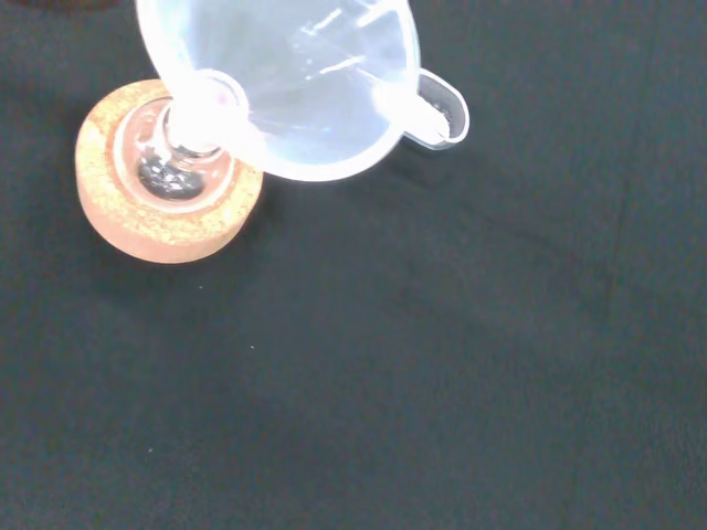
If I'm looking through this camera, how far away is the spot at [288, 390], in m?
0.31 m.

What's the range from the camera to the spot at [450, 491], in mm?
327 mm.

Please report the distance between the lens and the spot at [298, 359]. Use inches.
13 in.

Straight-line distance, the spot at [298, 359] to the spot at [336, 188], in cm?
9 cm.

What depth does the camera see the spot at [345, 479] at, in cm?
31 cm.

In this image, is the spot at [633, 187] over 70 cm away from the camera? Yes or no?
No.

